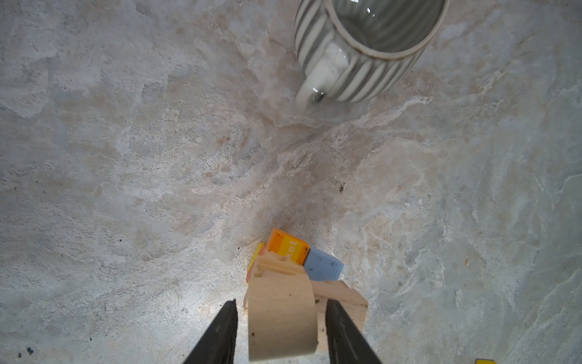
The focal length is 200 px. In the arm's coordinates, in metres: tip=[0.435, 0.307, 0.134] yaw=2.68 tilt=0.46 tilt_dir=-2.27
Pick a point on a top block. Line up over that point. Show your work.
Top block: pixel (279, 314)
Spot straight below the gripper: (277, 313)
Gap right in the image ~ 0.000 m
Gap up in the image ~ 0.002 m
Image right, in the arm's axes = (cos(yaw), sin(yaw)) = (cos(2.68), sin(2.68)) = (-0.895, 0.445)
Image up, in the arm's axes = (-sin(yaw), cos(yaw)) = (-0.445, -0.895)
Move = gap right * image right + gap up * image up = 0.000 * (-0.895, 0.445) + 0.002 * (-0.445, -0.895) = (-0.001, -0.002) m
Target = tip + move = (0.435, 0.307) + (-0.001, -0.002) = (0.434, 0.305) m
Length of the move = sqrt((-0.001)**2 + (-0.002)**2) = 0.002 m
Lined up to begin with (within 0.02 m)? 0.002 < 0.02, so yes
